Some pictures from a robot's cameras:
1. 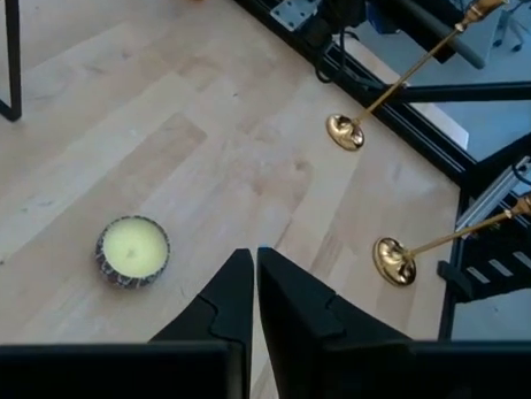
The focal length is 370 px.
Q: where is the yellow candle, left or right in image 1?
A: Left
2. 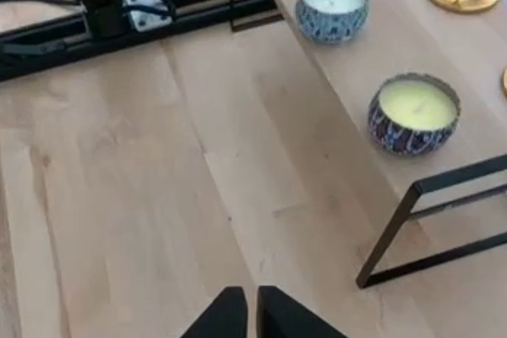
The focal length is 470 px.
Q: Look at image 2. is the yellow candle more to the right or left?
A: Right
